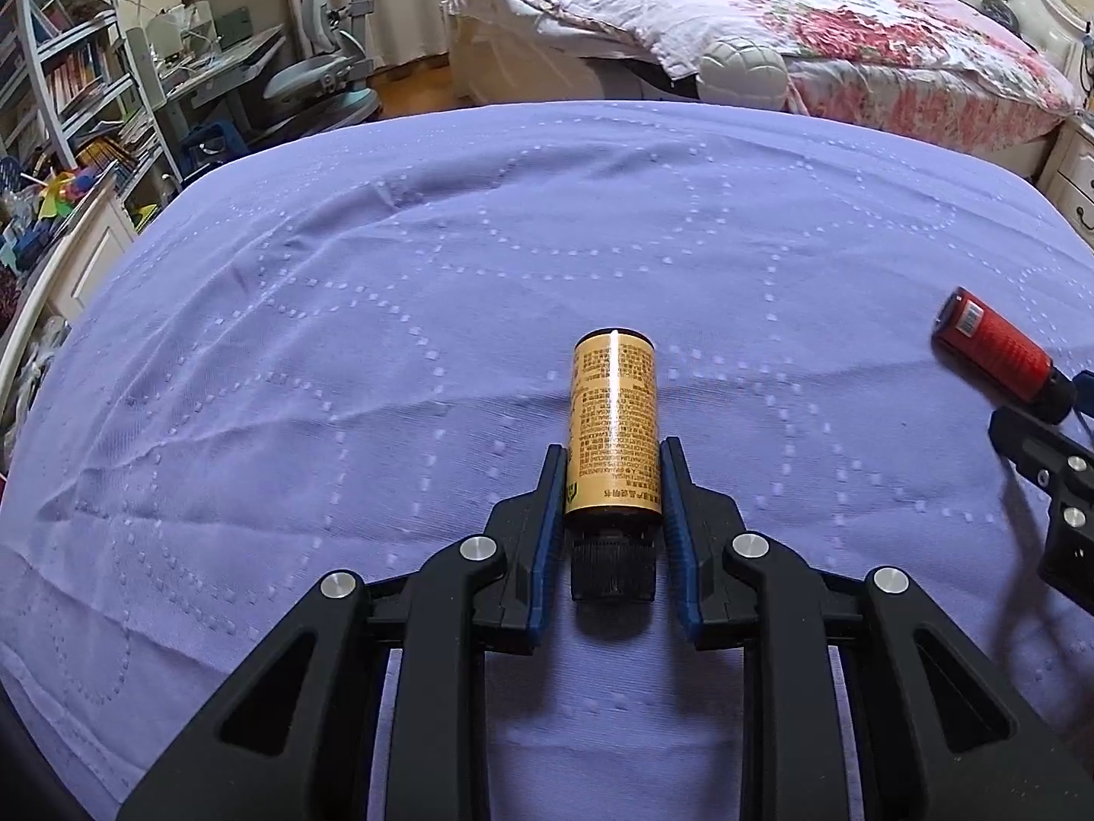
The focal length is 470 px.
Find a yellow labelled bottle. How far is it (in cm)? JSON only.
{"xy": [612, 496], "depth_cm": 9.6}
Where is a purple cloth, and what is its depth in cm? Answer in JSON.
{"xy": [320, 365], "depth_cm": 14.5}
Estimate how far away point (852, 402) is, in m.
0.137
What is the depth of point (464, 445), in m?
0.129
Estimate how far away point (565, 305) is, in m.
0.162
